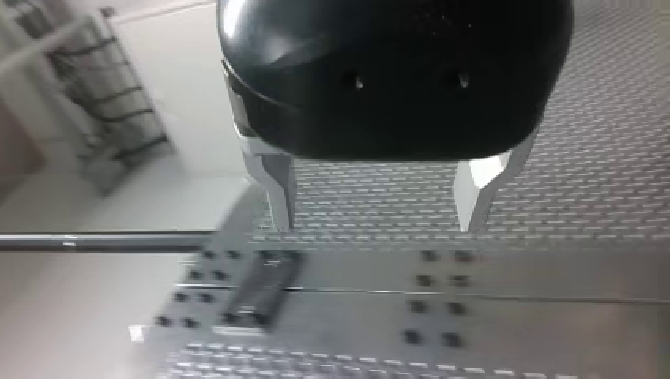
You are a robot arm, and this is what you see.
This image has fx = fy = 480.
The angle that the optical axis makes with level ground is 34 deg.
